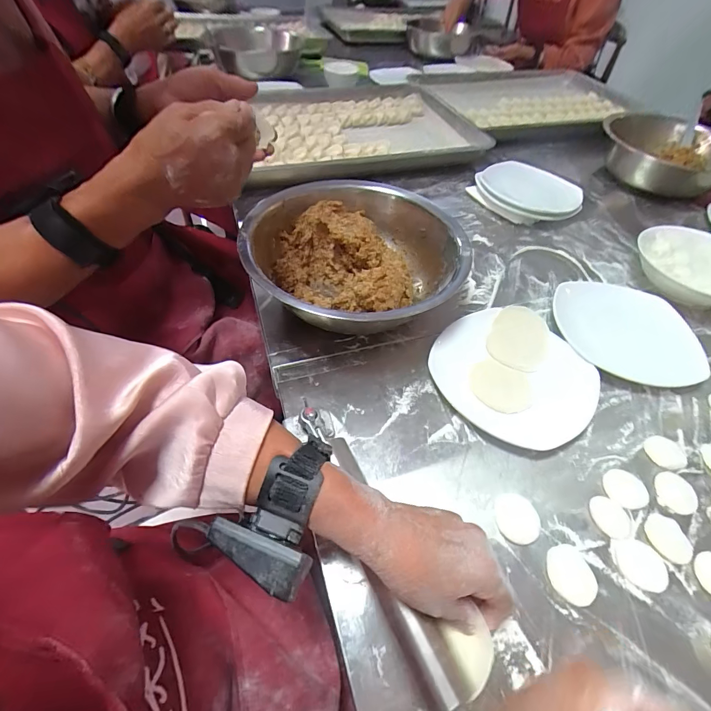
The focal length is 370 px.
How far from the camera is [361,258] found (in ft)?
1.567

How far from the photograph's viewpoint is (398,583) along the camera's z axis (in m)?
0.234

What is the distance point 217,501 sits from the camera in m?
0.249

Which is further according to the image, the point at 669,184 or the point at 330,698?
the point at 669,184

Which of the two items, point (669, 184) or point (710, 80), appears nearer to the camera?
point (669, 184)

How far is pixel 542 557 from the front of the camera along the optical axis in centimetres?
32.5

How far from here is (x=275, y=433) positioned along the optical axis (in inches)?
9.94

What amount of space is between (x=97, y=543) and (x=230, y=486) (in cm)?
7.2

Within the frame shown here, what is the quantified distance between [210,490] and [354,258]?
341 mm

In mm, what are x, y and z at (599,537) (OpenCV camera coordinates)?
(226, 168, 341)

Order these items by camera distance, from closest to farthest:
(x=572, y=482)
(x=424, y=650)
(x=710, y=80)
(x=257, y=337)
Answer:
1. (x=424, y=650)
2. (x=572, y=482)
3. (x=257, y=337)
4. (x=710, y=80)

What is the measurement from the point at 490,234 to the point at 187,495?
62.5 centimetres

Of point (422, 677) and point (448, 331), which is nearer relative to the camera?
point (422, 677)

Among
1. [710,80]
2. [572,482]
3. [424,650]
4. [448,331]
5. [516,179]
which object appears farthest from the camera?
[710,80]

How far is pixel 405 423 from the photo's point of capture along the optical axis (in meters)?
0.401

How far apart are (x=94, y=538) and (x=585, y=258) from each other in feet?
2.406

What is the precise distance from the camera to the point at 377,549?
0.231 meters

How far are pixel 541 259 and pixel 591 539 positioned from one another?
0.437 meters

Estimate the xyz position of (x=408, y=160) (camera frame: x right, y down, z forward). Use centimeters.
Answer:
(10.7, -39.2, 74.2)

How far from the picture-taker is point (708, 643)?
298mm

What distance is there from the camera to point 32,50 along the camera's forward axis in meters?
0.356

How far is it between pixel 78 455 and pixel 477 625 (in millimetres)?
293

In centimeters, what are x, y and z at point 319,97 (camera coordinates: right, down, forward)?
(-8.6, -62.2, 89.2)
